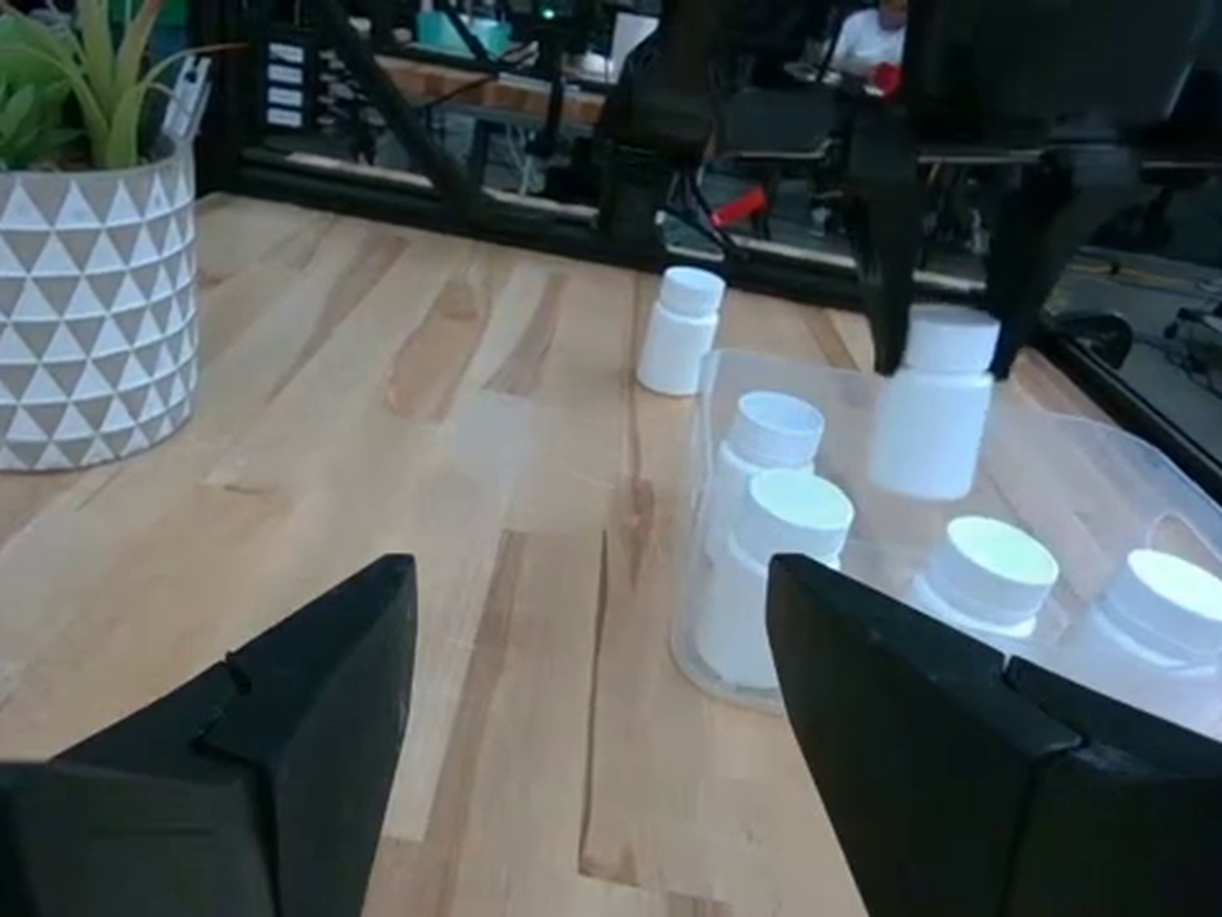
Give the pixel coordinates of the white triangle-patterned pot. Return JSON.
Answer: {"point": [16, 285]}
Where in the image can you see a white pill bottle? Return JSON.
Answer: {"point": [931, 405]}
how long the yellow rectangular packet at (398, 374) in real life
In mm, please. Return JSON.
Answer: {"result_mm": null}
